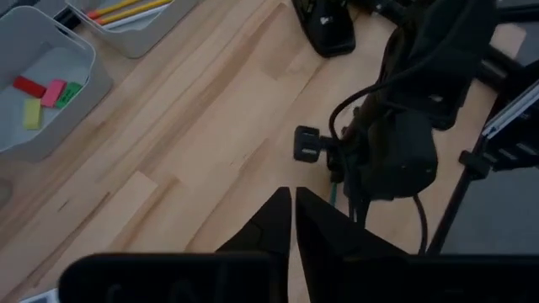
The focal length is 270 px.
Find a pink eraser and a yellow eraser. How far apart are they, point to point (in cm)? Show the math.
Pink eraser: pixel (56, 85), depth ≈ 43.0 cm
Yellow eraser: pixel (32, 103), depth ≈ 42.0 cm
Difference across the image ≈ 4.3 cm
Depth difference = 43.0 - 42.0 = 1.0 cm
Distance = √(difference across the image² + depth difference²) = √(4.3² + 1.0²) = 4.4 cm
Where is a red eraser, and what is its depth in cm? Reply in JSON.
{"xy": [23, 83], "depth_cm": 42.5}
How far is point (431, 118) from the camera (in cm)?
26.9
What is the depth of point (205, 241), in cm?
41.9
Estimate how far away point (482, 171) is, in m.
0.510
